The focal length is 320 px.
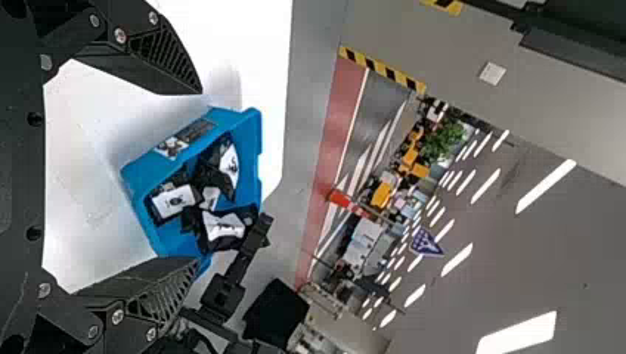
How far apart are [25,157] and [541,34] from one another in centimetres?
168.7

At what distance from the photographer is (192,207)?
1.806 ft

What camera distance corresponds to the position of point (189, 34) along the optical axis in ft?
1.354

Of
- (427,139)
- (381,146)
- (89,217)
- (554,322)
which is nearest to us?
(89,217)

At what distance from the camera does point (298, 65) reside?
227.5 centimetres

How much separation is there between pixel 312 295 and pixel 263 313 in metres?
2.964

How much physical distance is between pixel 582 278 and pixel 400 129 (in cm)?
599.4

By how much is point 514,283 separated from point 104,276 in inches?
163.40

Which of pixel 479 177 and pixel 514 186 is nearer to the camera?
pixel 514 186

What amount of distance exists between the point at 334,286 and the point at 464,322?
498.2 centimetres

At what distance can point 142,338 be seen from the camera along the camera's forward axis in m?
0.145

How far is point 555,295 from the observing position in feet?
9.265

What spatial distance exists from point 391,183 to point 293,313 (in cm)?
518.2

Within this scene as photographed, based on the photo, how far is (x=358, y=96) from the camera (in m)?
3.840

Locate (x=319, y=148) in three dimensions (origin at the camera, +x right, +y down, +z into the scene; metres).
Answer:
(0.070, -0.311, 3.605)

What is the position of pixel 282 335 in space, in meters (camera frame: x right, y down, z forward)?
(-0.407, 2.127, 4.225)

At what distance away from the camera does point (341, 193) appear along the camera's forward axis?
5.067m

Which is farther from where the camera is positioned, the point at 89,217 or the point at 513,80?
the point at 513,80

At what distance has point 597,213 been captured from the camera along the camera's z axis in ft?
9.692

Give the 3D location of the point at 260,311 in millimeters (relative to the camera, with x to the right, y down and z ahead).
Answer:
(-717, 1855, 4328)

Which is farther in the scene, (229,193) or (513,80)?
(513,80)

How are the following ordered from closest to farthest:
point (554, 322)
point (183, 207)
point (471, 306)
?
point (183, 207)
point (554, 322)
point (471, 306)

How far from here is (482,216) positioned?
229.84 inches
